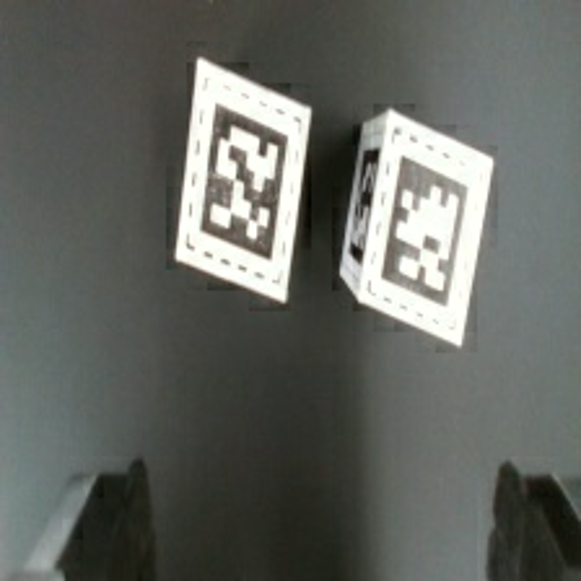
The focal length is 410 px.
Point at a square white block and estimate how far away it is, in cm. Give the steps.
Location: (247, 141)
Opposite edges: (185, 172), (298, 187)
Span in pixels = √((298 - 185)² + (187 - 172)²) = 114 px
Actual span ≈ 3.0 cm
Distance = focal length × actual span / span in pixels = 410 × 3.0 / 114 = 10.8 cm
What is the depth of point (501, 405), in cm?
15.4
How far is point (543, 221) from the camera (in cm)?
14.9
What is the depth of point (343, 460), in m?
0.151
